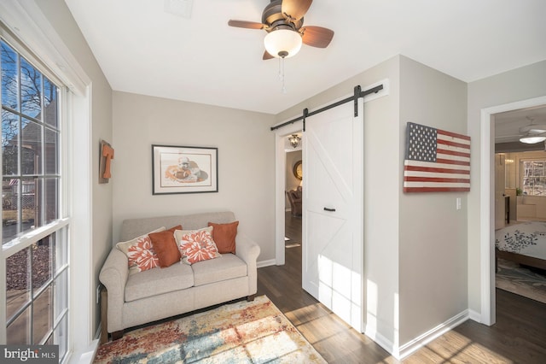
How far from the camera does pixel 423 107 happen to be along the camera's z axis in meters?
2.08

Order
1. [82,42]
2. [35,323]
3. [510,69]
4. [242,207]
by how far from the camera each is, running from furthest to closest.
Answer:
1. [242,207]
2. [510,69]
3. [82,42]
4. [35,323]

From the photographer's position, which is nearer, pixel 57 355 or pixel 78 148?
pixel 57 355

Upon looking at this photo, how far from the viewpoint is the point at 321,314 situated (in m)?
2.51

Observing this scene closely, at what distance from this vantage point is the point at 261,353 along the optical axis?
1.92 meters

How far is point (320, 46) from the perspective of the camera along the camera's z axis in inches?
63.3

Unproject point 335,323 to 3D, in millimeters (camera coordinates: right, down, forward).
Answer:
(639, 1438, 2354)

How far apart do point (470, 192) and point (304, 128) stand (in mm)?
1940

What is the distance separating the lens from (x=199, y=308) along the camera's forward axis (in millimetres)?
2438

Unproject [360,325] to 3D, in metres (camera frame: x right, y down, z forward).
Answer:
(0.83, 1.37, 2.20)

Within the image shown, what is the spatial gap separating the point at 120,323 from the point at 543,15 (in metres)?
3.92

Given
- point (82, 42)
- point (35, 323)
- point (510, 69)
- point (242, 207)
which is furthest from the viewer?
point (242, 207)

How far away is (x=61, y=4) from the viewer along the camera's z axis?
134cm

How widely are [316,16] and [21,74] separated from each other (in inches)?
66.1

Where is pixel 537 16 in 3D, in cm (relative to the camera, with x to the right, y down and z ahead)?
(170, -106, 148)

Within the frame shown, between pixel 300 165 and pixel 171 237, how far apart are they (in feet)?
24.1

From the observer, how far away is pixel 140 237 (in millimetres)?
2604

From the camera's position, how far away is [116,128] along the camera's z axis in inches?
112

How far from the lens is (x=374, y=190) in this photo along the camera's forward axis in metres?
2.14

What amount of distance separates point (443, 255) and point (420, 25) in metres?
2.00

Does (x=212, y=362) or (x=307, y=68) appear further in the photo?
(x=307, y=68)

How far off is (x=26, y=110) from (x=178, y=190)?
6.67 ft

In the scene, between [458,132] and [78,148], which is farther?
[458,132]
